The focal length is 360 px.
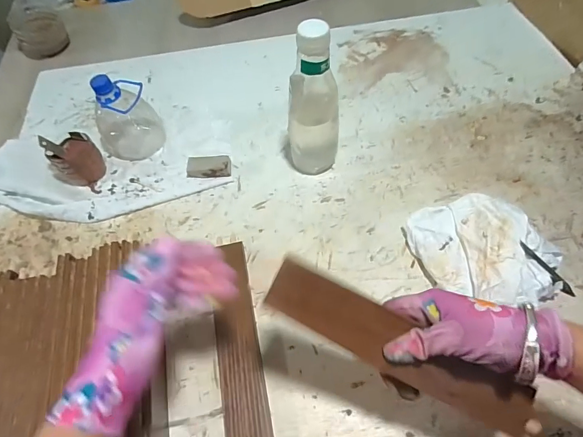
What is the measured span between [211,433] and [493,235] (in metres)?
0.420

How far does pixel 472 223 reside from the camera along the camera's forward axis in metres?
0.476

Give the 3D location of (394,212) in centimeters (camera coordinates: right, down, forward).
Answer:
(15.8, -0.9, 55.5)

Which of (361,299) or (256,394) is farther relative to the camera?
(256,394)

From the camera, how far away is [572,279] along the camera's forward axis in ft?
1.575

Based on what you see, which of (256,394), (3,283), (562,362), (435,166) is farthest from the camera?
(435,166)

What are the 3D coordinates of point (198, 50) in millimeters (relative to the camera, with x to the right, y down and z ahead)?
(-205, -371, 799)

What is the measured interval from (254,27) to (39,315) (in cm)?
75.3

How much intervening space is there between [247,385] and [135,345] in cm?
19.9

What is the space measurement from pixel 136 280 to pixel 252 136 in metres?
0.420

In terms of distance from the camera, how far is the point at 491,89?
0.683 m

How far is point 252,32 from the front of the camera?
872 millimetres

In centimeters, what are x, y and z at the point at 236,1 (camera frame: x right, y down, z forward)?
(-12.7, -50.1, 83.4)

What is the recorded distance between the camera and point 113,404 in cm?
25.3

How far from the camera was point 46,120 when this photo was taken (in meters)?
0.704

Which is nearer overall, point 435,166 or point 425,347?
point 425,347

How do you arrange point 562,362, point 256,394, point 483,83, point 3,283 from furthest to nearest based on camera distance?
1. point 483,83
2. point 3,283
3. point 256,394
4. point 562,362

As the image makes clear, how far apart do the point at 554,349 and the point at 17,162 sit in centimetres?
80.9

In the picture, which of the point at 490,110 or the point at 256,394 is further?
the point at 490,110

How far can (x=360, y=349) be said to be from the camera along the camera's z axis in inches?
12.30

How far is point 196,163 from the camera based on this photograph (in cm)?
59.4

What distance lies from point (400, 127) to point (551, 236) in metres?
0.289

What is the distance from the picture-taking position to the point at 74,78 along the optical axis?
0.752 meters
